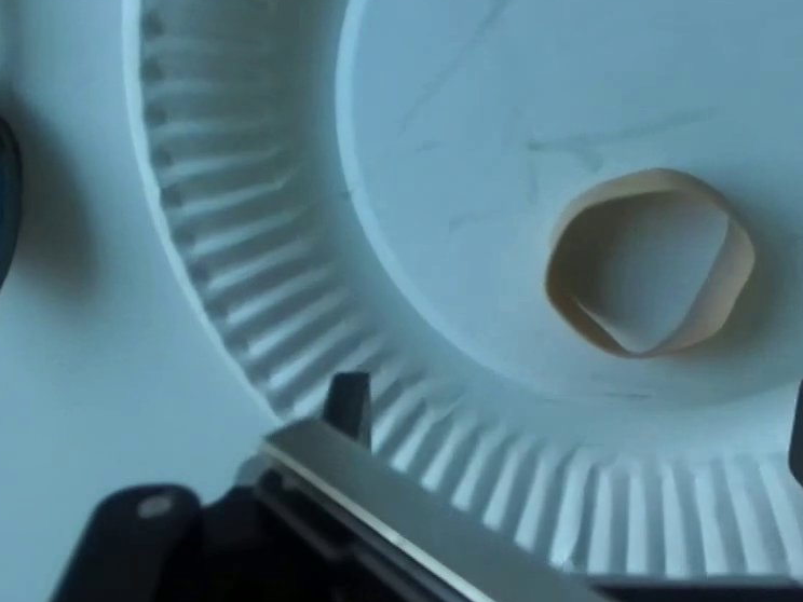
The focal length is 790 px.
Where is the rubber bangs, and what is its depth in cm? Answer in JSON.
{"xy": [726, 293], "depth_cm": 17.7}
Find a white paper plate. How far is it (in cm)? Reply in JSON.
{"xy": [215, 190], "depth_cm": 18.3}
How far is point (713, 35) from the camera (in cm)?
16.2
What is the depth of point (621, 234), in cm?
17.9
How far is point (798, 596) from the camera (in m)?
0.09
